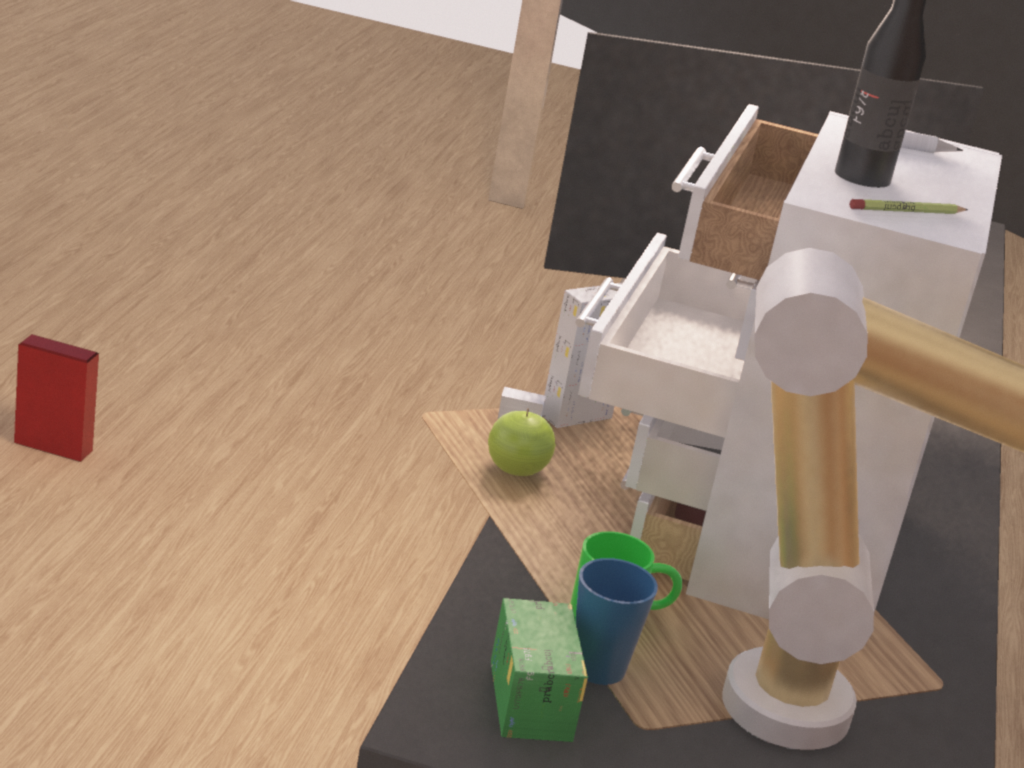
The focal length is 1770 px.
For this image, is the pencil at pixel (905, 206) less than 2.5m away from the camera? Answer yes or no.
Answer:
Yes
depth from camera for the box at pixel (538, 670)
I need it in m. Just the number.
Answer:
1.65
depth from camera for the spot at pixel (664, 290)
I need it in m. Just the number.
Answer:
2.17
Estimate how far from the lens the spot at pixel (687, 458) is. I need it in m. Just the number.
Answer:
1.90
